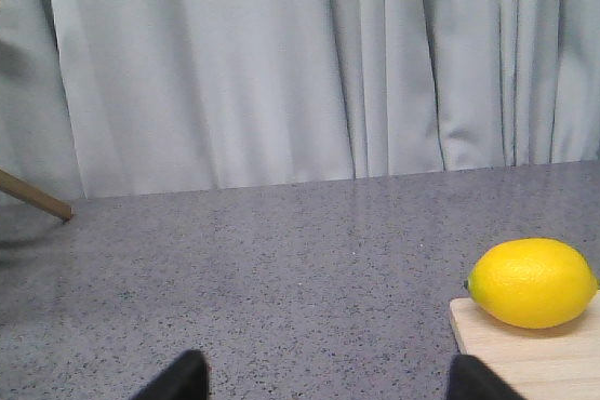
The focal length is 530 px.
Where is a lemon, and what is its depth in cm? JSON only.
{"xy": [530, 281], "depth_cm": 37.5}
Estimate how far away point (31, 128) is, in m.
0.682
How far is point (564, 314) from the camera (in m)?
0.381
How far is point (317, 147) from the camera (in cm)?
71.7
